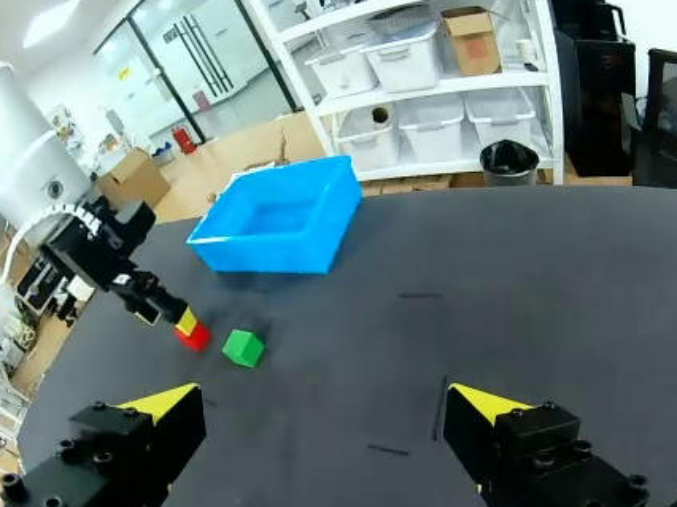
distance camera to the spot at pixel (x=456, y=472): 20 cm
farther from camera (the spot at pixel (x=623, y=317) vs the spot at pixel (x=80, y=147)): the spot at pixel (x=80, y=147)
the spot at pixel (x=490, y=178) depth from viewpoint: 122 cm
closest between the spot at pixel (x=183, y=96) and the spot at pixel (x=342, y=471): the spot at pixel (x=342, y=471)
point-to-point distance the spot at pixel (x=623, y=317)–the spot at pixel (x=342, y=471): 29 cm
